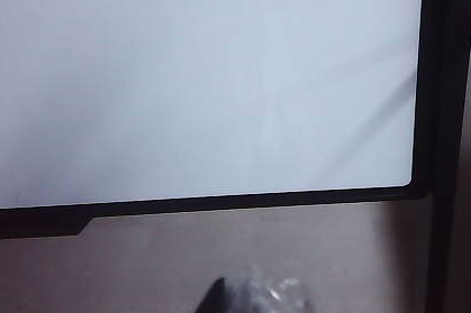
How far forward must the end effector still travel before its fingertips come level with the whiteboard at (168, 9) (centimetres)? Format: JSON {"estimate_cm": 31.8}
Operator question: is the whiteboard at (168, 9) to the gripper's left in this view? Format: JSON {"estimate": true}
